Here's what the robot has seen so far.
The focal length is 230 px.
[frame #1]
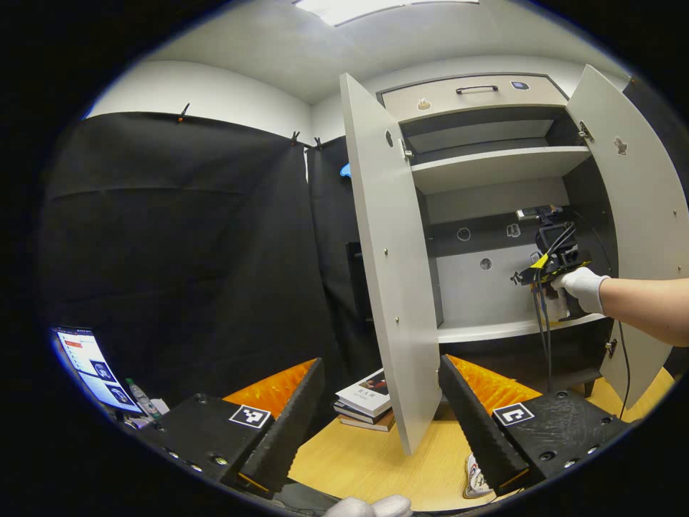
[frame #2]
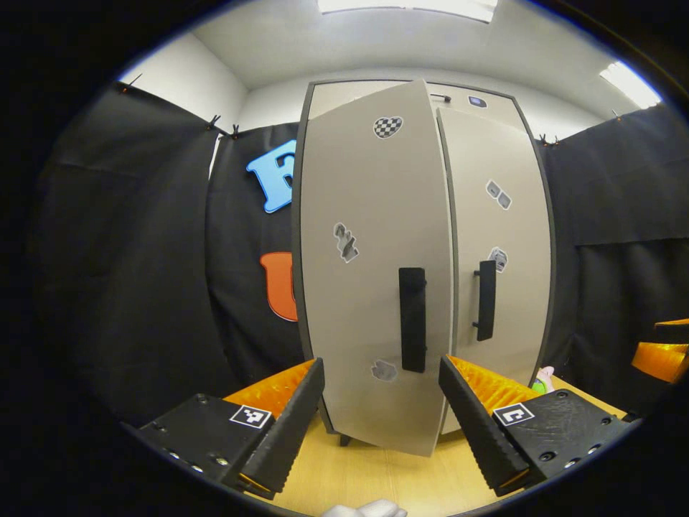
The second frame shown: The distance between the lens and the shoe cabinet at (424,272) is 26.3 cm.
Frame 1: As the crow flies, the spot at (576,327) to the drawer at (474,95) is 82.4 cm.
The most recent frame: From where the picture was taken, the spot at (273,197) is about 92.8 cm away.
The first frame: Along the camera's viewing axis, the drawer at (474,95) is 35.2 cm out.
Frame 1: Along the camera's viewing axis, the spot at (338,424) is 55.2 cm out.
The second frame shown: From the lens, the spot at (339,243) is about 33.9 cm away.
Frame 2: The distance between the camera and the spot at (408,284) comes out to 27.5 cm.
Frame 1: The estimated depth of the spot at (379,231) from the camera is 26.5 cm.
